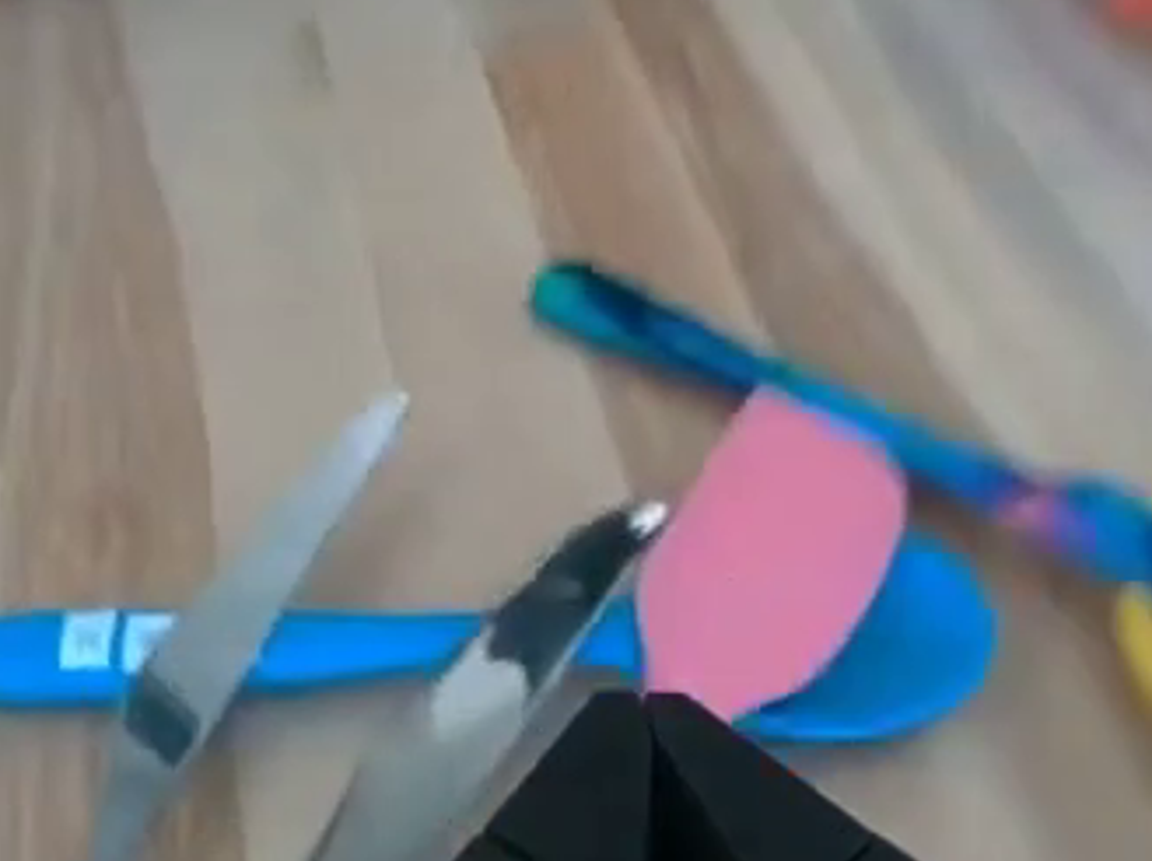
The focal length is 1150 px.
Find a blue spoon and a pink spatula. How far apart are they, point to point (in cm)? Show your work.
Blue spoon: pixel (40, 659), depth ≈ 21.3 cm
Pink spatula: pixel (772, 551), depth ≈ 21.2 cm
Gap in the image plane ≈ 13.8 cm
Depth gap = 21.3 - 21.2 = 0.1 cm
Distance = sqrt(gap in the image plane^2 + depth gap^2) = sqrt(13.8^2 + 0.1^2) = 13.8 cm
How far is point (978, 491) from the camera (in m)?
0.228
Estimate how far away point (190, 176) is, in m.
0.305
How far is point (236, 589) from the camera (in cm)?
21.6
